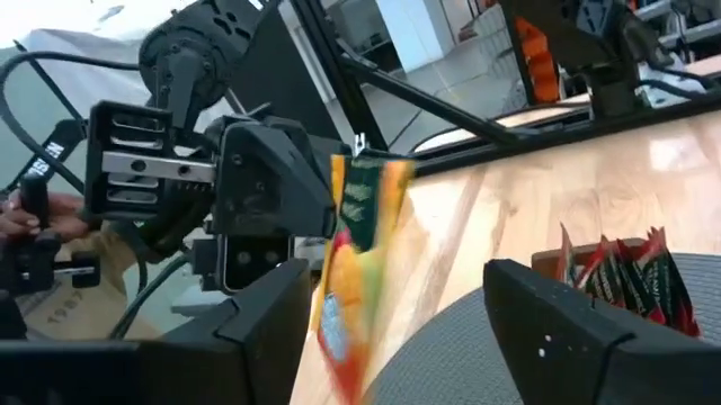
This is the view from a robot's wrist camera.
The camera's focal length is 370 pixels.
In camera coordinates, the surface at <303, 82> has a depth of 296.8 cm.
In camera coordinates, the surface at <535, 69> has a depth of 211.9 cm.
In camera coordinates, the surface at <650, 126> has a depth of 44.5 cm.
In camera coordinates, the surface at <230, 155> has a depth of 18.8 cm.
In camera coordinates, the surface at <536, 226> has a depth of 38.5 cm.
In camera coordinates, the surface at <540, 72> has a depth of 210.1 cm.
